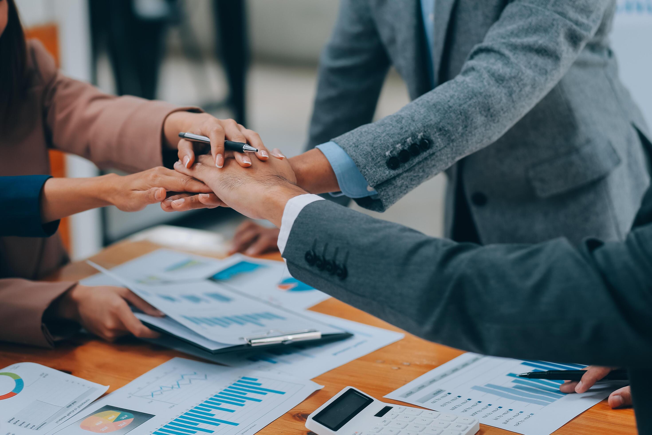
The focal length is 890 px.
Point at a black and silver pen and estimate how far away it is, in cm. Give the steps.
Pixel: (576, 375)
Edge pixels: (518, 375), (628, 375)
Span in the image = 628 − 518 = 110 px
True span ≈ 11.2 cm
Depth = focal length × true span / span in the image = 890 × 11.2 / 110 = 90.6 cm
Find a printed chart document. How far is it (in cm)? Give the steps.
Pixel: (302, 353)
Edge pixels: (149, 341), (401, 337)
Span in the image = √((401 − 149)² + (341 − 337)²) = 252 px
True span ≈ 28.3 cm
Depth = focal length × true span / span in the image = 890 × 28.3 / 252 = 99.9 cm
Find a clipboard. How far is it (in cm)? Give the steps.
Pixel: (250, 345)
Edge pixels: (136, 315), (351, 335)
Span in the image = √((351 − 136)² + (335 − 315)²) = 216 px
True span ≈ 24.1 cm
Depth = focal length × true span / span in the image = 890 × 24.1 / 216 = 99.3 cm
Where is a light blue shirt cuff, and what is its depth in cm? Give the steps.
Pixel: (346, 171)
Edge pixels: (325, 143), (364, 196)
Span in the image = √((364 − 325)² + (196 − 143)²) = 66 px
True span ≈ 7.8 cm
Depth = focal length × true span / span in the image = 890 × 7.8 / 66 = 105.2 cm
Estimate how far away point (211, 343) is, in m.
0.96
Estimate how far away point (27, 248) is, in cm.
118.8
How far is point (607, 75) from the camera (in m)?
1.26
